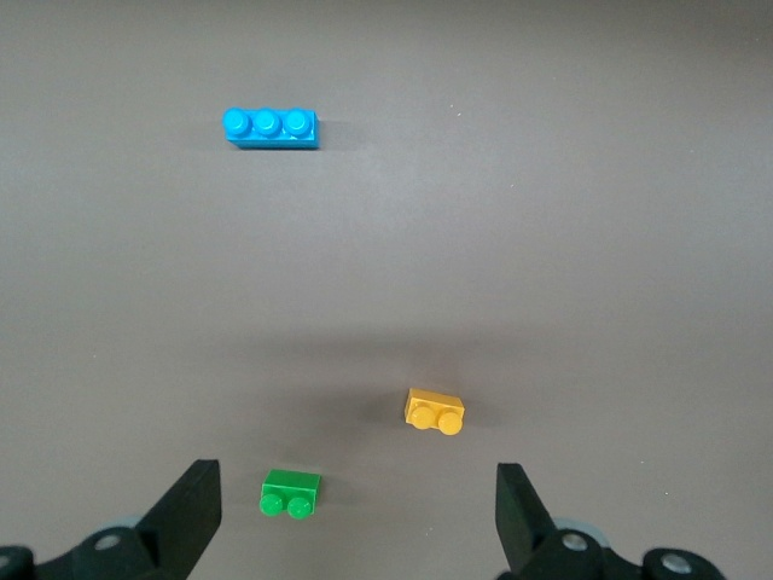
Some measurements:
1. In the wrist-mounted camera's picture, how far above or below the tool's aim does the green brick at (290, 493) appear?
down by 0.196 m
2. How much more forward travel do the fingers need to be level with the green brick at (290, 493)?
0.352 m
3. In this wrist-cam shot, is the yellow block right of the fingers? True or false?
true
4. How far are you from the blue brick at (271, 126)? Measure from the fingertips.
0.408 m
5. How far forward is the yellow block, measured from the fingertips along where the gripper points?
0.354 m
